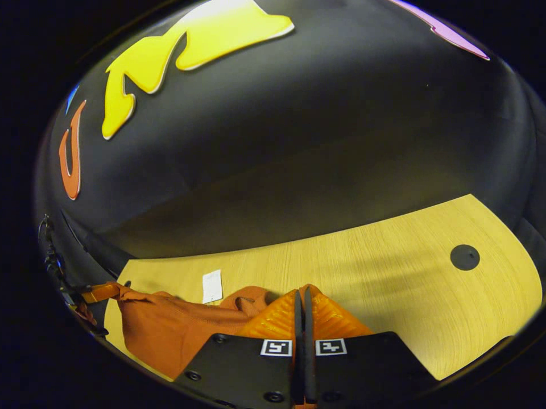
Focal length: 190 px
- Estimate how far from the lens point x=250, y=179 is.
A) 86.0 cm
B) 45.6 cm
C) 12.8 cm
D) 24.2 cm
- D
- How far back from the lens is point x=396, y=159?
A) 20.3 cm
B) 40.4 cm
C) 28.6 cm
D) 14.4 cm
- A
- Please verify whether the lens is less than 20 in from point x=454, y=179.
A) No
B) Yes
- B
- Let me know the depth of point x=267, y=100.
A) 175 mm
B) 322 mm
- A
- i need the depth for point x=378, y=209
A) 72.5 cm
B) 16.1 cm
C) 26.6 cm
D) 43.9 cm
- C
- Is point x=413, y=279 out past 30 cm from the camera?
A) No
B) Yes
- A
